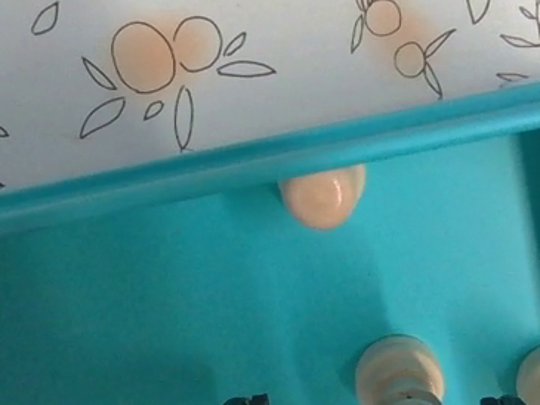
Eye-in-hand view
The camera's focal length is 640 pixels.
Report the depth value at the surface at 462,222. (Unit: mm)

Maybe 116 millimeters.

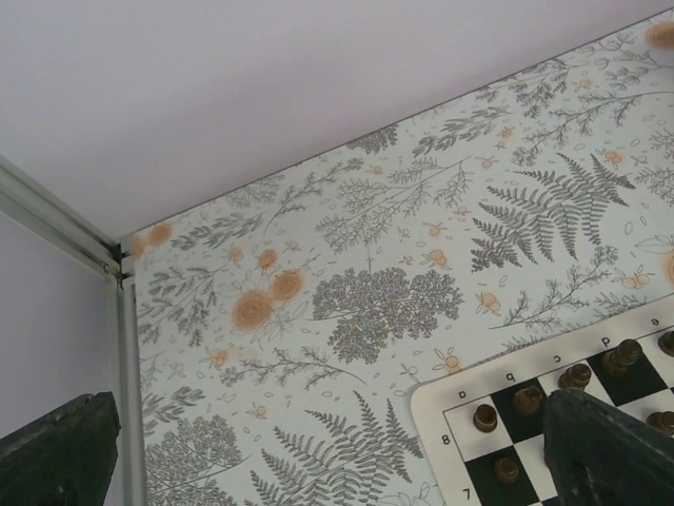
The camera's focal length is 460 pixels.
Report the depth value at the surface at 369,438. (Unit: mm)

Maybe 350 millimeters.

